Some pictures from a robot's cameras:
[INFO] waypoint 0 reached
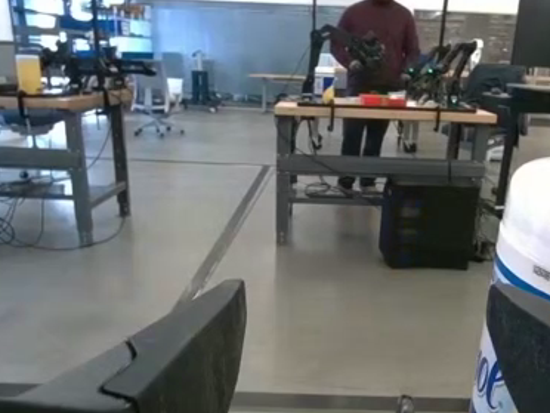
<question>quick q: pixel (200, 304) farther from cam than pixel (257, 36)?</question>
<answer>Nope</answer>
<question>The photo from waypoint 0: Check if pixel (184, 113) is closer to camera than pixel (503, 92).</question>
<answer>Nope</answer>
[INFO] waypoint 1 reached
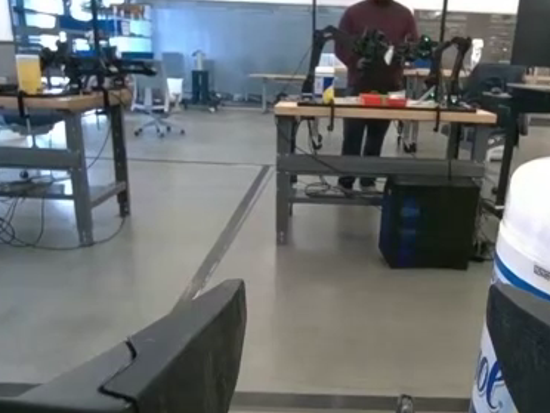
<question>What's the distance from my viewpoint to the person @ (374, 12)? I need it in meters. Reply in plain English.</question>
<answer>In camera coordinates, the person @ (374, 12) has a depth of 2.95m.</answer>
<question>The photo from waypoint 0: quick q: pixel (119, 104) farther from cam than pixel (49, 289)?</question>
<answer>Yep</answer>
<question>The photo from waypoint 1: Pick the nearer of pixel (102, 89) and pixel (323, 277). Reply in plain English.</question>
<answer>Weighing pixel (102, 89) against pixel (323, 277) for camera distance, the nearer is pixel (323, 277).</answer>
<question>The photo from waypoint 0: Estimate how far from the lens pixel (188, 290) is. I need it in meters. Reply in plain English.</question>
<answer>The estimated depth of pixel (188, 290) from the camera is 2.33m.</answer>
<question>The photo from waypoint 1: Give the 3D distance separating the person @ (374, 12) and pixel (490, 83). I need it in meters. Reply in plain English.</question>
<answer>The distance separating the person @ (374, 12) and pixel (490, 83) is roughly 0.84m.</answer>
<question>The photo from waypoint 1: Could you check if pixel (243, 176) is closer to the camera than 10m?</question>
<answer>Yep</answer>
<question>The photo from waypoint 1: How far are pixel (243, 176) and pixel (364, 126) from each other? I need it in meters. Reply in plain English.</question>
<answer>Taking depth into account, pixel (243, 176) and pixel (364, 126) are 1.58m apart.</answer>
